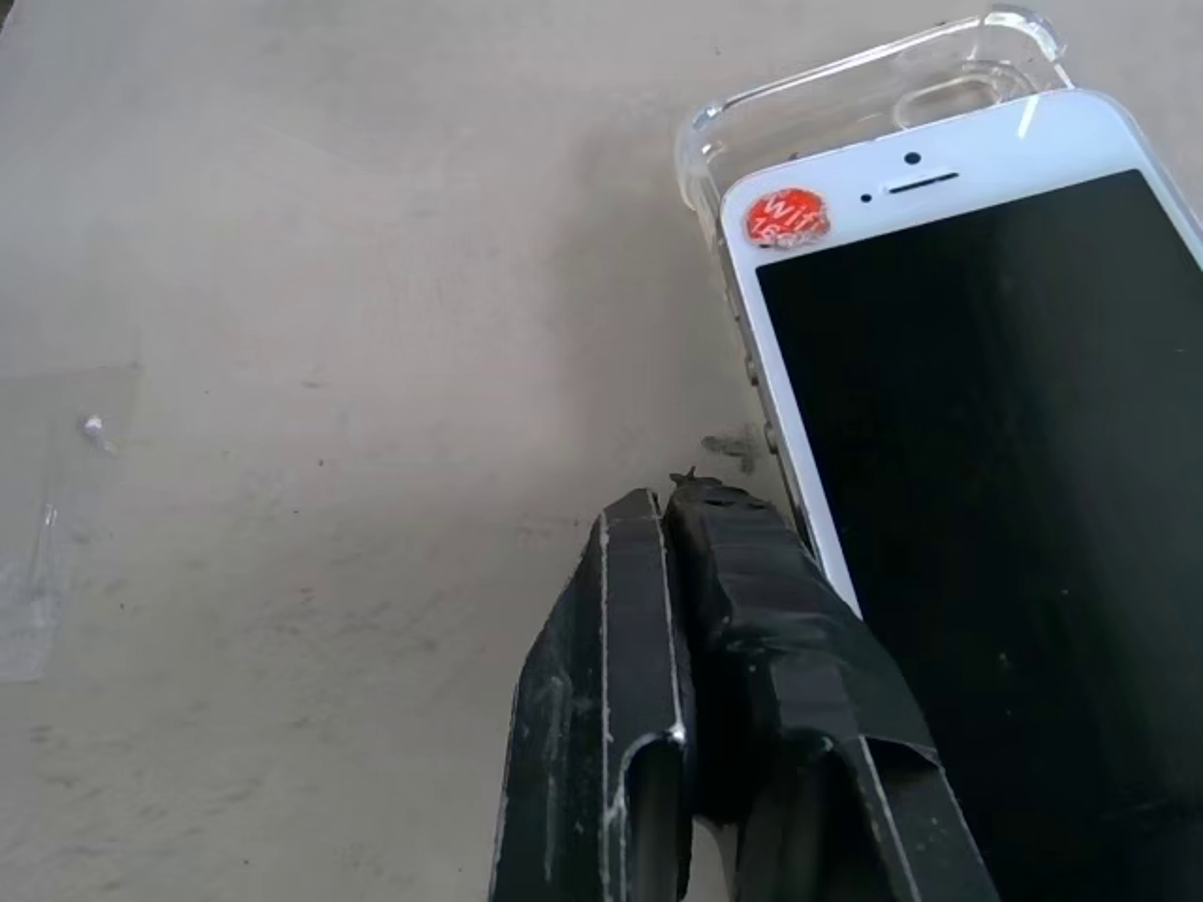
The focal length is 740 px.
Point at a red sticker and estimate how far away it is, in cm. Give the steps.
Pixel: (786, 217)
Edge pixels: (747, 231), (824, 206)
Apparent size = √((824 − 747)² + (231 − 206)²) = 81 px
Physical size ≈ 1.1 cm
Depth = focal length × physical size ÷ apparent size = 740 × 1.1 ÷ 81 = 10.0 cm
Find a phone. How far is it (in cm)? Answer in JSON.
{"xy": [1025, 592], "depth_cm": 8.4}
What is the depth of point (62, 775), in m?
0.105
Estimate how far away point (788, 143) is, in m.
0.118
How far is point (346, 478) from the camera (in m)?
0.113
